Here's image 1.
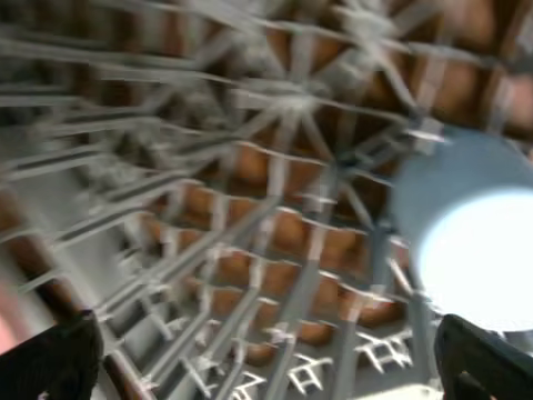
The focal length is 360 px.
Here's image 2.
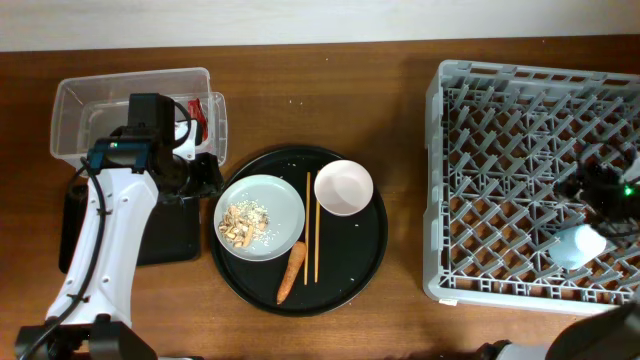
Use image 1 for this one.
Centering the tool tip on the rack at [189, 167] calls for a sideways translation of 5.7 centimeters to the left.
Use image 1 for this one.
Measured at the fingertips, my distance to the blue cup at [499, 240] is 10.3 centimeters.
